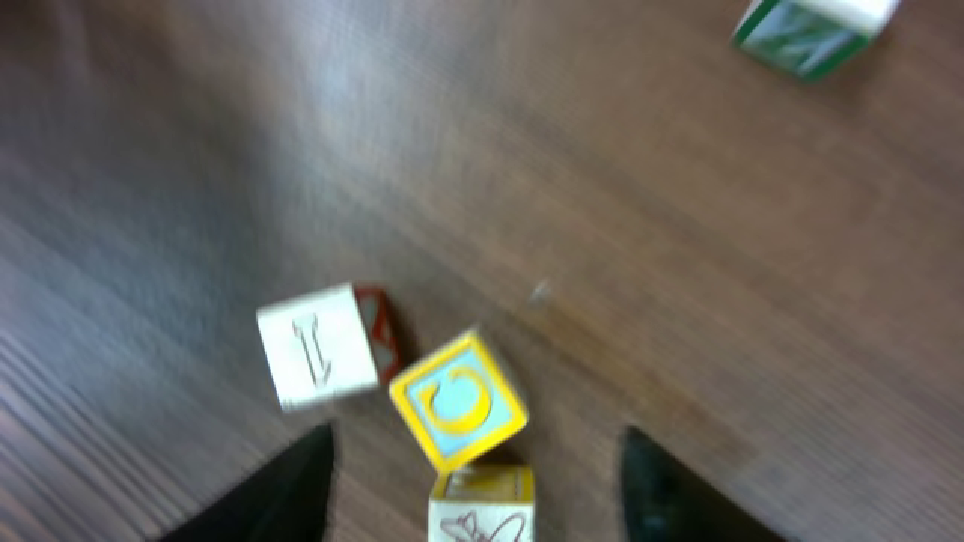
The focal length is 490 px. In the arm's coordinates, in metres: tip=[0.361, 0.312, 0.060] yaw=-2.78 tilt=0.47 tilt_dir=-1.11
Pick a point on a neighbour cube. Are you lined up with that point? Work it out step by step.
Neighbour cube: at (484, 496)
Spot straight below the gripper: (483, 403)
Gap right in the image ~ 0.000 m
Gap up in the image ~ -0.028 m
Image right, in the arm's axes = (cos(yaw), sin(yaw)) = (cos(-2.78), sin(-2.78)) = (-0.935, -0.354)
Image up, in the arm's axes = (-sin(yaw), cos(yaw)) = (0.354, -0.935)
Move = gap right * image right + gap up * image up = 0.000 * (-0.935, -0.354) + (-0.028) * (0.354, -0.935) = (-0.010, 0.026) m
New position = tip + move = (0.361, 0.312) + (-0.010, 0.026) = (0.351, 0.338) m
Distance to move = sqrt((-0.010)**2 + 0.026**2) = 0.028 m
Lined up (within 0.02 m)? 0.028 >= 0.02, so no
